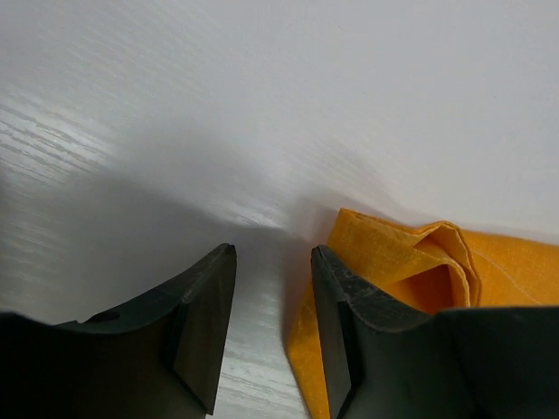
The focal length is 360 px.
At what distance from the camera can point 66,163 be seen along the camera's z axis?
127 mm

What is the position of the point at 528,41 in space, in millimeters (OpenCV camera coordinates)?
(157, -106, 219)

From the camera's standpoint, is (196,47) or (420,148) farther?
(420,148)

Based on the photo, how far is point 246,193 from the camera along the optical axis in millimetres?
154

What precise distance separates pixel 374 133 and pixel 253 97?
0.213 ft

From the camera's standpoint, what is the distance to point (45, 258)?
12.6 centimetres

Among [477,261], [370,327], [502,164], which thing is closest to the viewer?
[370,327]

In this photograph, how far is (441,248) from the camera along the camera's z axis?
6.82 inches

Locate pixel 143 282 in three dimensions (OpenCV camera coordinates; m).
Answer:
(-0.054, 0.029, 0.139)

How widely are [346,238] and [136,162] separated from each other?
0.091 m

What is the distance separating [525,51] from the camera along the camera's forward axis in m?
0.218

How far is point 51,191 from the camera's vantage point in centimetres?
12.6

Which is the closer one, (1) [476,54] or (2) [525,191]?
(1) [476,54]

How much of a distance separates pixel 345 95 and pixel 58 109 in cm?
12.0

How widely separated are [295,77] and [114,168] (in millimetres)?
86

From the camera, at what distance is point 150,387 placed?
0.209 ft

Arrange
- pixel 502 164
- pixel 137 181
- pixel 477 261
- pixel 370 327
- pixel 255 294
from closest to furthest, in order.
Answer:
pixel 370 327, pixel 137 181, pixel 255 294, pixel 477 261, pixel 502 164

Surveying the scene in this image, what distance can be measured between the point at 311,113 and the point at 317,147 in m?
0.016

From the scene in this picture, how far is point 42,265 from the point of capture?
0.126 meters

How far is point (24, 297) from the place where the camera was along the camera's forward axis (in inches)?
4.91

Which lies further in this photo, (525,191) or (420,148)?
(525,191)

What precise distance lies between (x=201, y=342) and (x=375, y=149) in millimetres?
126

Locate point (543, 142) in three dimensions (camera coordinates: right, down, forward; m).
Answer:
(0.174, -0.044, 0.228)
